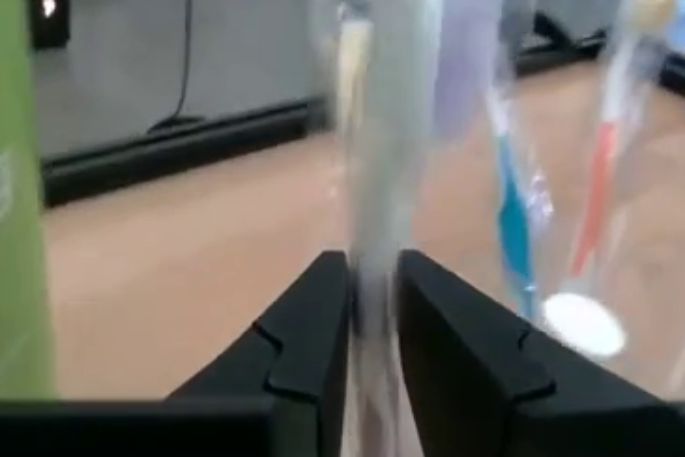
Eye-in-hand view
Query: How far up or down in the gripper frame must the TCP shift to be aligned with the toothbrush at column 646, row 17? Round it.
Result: 3 centimetres up
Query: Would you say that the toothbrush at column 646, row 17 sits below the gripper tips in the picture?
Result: no
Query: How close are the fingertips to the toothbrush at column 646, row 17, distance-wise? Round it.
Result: roughly 17 centimetres
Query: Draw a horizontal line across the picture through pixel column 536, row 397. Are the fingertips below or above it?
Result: above
